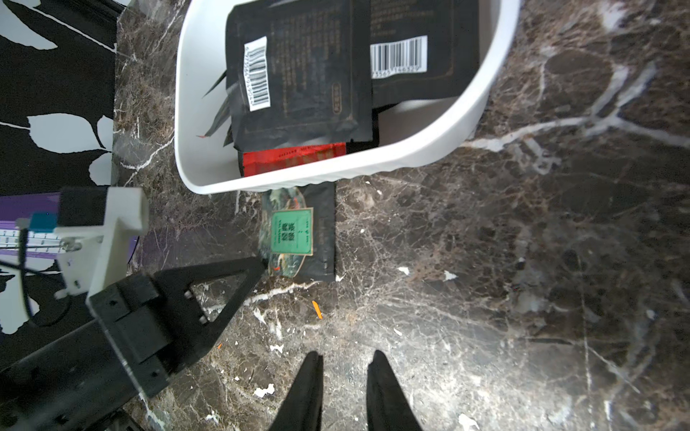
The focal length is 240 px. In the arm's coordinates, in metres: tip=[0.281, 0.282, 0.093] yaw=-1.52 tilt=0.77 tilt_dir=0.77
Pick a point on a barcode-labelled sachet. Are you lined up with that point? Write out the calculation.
Barcode-labelled sachet: pixel (396, 57)
Going straight down, the gripper lands at: (406, 312)
Offset right in the picture ≈ 0.014 m (measured in the arm's xy plane; from this camera angle, the point appears left of the landing spot)
Offset up in the picture ≈ 0.128 m
Picture right, in the arm's axes = (cos(yaw), sin(yaw)) = (cos(-1.52), sin(-1.52)) = (0.051, -0.999)
Picture up, in the arm's axes = (-sin(yaw), cos(yaw)) = (0.999, 0.051)
Move = offset right × picture right + offset up × picture up = 0.014 × (0.051, -0.999) + 0.128 × (0.999, 0.051) = (0.129, -0.007) m
New position = tip + move = (0.281, 0.282) + (0.129, -0.007) = (0.410, 0.275) m
Length of the move = √(0.129² + (-0.007)²) = 0.129 m
Lined up (within 0.02 m)? 0.129 ≥ 0.02, so no
